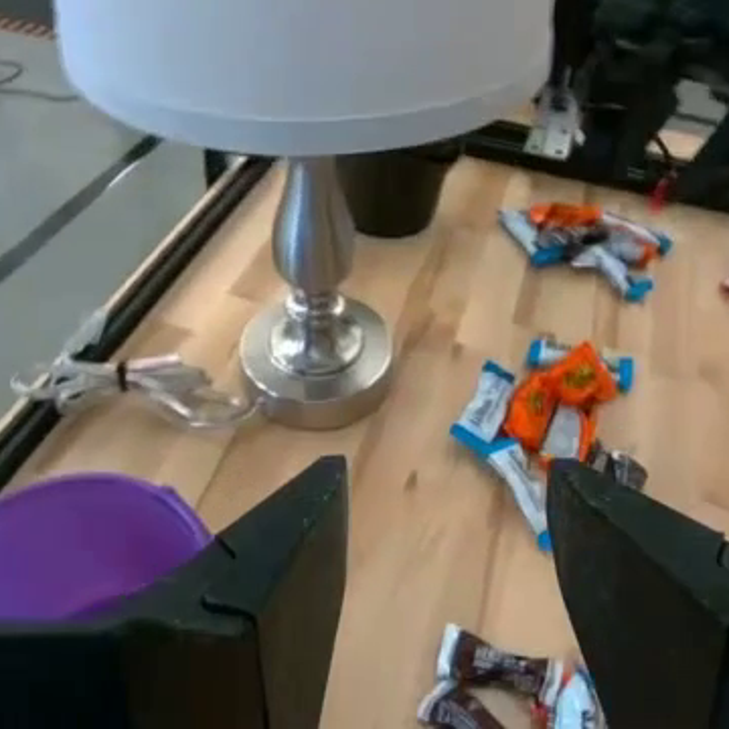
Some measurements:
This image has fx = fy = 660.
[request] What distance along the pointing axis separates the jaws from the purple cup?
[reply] 8.9 in
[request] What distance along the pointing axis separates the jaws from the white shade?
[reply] 7.2 in
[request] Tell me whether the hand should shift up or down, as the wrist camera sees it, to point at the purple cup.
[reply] down
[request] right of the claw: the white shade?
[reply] nope
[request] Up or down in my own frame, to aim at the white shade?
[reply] up
